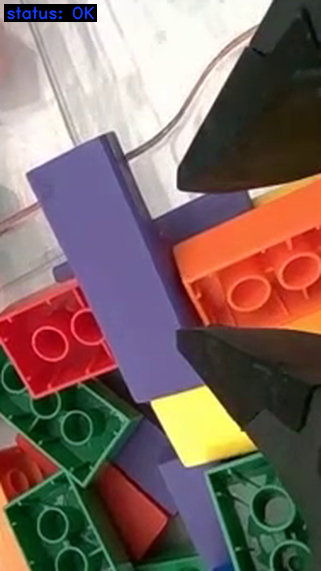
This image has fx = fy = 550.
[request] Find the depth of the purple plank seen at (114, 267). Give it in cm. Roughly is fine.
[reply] approximately 15 centimeters
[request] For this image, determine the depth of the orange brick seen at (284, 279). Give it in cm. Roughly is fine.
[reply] approximately 16 centimeters
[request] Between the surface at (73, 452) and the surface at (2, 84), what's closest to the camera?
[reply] the surface at (73, 452)
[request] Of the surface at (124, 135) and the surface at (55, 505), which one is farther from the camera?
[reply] the surface at (124, 135)
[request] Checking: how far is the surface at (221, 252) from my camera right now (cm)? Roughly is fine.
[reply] approximately 16 centimeters
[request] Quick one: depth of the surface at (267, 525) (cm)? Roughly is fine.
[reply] approximately 16 centimeters
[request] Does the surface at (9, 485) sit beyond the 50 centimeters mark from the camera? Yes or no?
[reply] no
